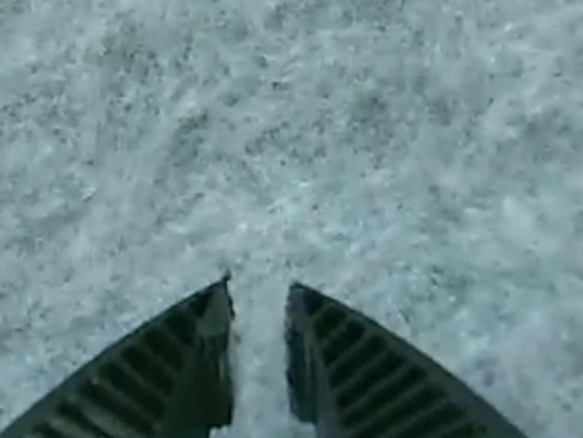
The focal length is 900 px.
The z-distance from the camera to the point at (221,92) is one hundred thirty-nine millimetres.
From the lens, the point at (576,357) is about one hundred twenty-seven millimetres away.
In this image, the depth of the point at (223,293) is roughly one hundred twenty-eight millimetres.
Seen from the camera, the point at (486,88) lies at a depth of one hundred twenty-nine millimetres.
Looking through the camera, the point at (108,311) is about one hundred forty-four millimetres away.
